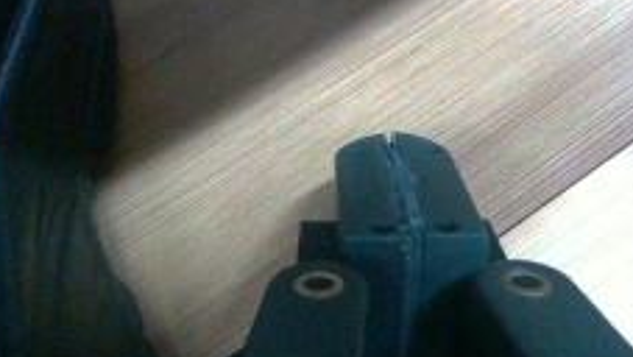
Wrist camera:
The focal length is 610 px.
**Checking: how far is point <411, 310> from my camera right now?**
~7.9 cm

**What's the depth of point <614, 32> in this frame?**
~12.5 cm

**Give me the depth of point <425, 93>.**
~12.9 cm

